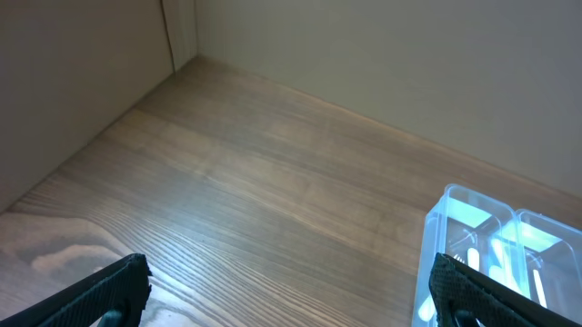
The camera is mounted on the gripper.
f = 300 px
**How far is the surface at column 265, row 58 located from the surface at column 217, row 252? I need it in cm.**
About 52.3 cm, straight-line.

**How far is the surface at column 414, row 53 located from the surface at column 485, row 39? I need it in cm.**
About 12.8 cm, straight-line.

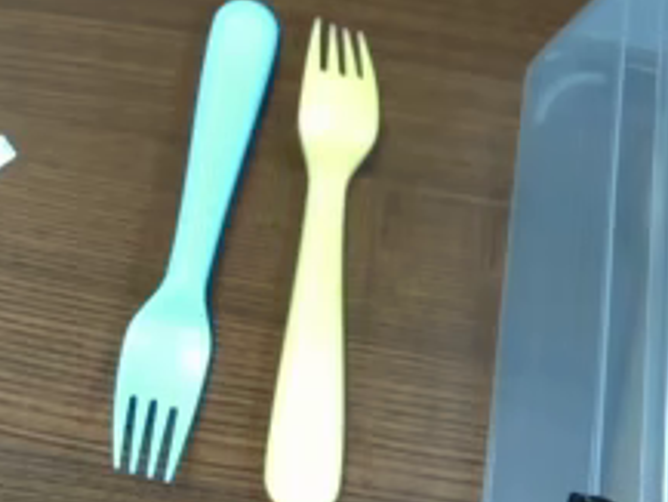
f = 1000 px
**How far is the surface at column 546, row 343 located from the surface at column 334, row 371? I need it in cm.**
About 6.0 cm, straight-line.

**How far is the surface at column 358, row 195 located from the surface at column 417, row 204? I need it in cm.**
About 1.9 cm, straight-line.

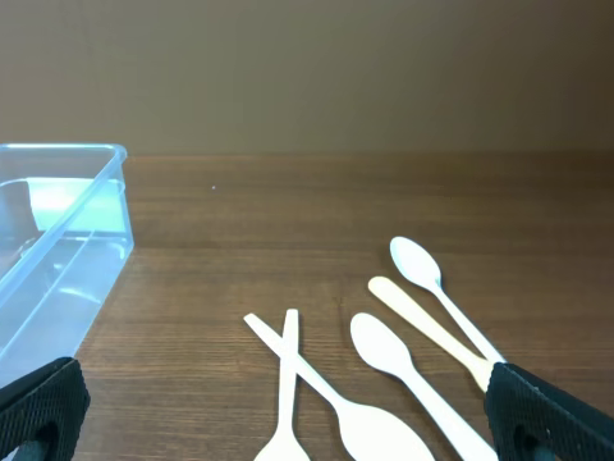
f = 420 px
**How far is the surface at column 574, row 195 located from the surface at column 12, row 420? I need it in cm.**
About 58.5 cm, straight-line.

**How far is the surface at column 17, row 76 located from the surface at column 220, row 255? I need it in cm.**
About 38.3 cm, straight-line.

